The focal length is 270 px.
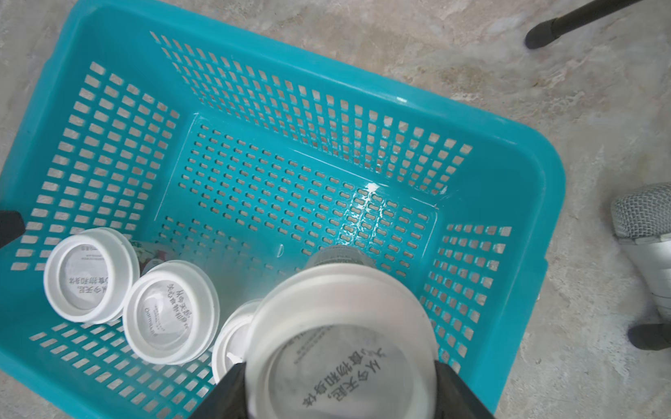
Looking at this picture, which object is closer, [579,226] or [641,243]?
[641,243]

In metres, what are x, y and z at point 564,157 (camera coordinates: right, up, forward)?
(0.209, 0.044, 0.246)

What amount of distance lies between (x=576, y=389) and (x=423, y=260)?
162 mm

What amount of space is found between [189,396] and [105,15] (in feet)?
0.91

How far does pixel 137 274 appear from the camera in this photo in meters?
0.23

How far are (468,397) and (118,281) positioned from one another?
25.1 cm

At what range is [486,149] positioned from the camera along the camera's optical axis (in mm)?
166

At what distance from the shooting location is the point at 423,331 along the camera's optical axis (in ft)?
0.27

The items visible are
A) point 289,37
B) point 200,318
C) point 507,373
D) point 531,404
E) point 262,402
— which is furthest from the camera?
point 289,37

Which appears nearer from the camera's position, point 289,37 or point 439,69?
point 439,69

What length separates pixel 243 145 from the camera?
0.30m

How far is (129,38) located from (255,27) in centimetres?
13.2

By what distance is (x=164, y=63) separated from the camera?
247 mm

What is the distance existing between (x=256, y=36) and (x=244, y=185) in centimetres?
14.2

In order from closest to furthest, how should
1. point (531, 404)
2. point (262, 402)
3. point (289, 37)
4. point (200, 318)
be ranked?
point (262, 402) < point (200, 318) < point (531, 404) < point (289, 37)

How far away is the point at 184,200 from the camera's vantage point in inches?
11.84

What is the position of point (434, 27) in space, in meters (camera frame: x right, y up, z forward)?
(0.100, 0.170, 0.278)

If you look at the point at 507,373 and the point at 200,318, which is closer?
the point at 507,373

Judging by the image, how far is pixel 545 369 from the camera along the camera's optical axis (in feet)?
0.76

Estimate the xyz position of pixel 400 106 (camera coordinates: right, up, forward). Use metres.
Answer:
(0.040, 0.058, 0.169)

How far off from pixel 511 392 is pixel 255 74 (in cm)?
32.5

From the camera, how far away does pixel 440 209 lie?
25.4 centimetres

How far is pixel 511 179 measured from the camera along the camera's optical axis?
0.17 metres
